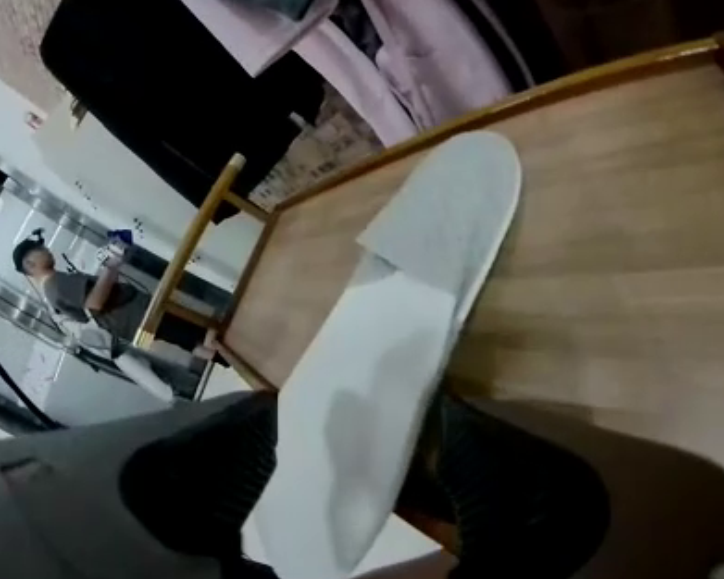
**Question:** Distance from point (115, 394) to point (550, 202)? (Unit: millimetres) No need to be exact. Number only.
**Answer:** 3119

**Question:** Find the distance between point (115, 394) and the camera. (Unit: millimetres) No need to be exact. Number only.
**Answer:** 1969

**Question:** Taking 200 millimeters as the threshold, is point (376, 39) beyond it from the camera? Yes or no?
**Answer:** yes

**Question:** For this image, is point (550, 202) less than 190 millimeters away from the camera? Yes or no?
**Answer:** yes

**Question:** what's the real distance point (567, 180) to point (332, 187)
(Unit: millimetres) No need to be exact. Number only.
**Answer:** 301

